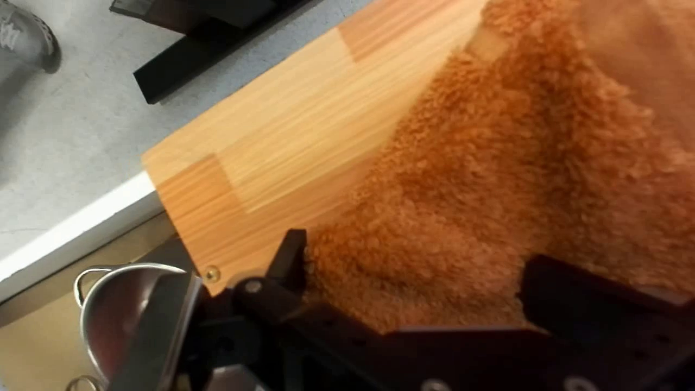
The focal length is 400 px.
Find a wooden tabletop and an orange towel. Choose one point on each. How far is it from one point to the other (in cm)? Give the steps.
Wooden tabletop: pixel (288, 146), depth ≈ 16.0 cm
Orange towel: pixel (461, 217), depth ≈ 13.8 cm
Offset in the image plane ≈ 6.9 cm
Depth offset = 16.0 - 13.8 = 2.2 cm
Total distance = √(offset in the image plane² + depth offset²) = √(6.9² + 2.2²) = 7.2 cm
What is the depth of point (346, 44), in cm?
14.8
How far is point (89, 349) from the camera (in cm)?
26.0
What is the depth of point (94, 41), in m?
0.856
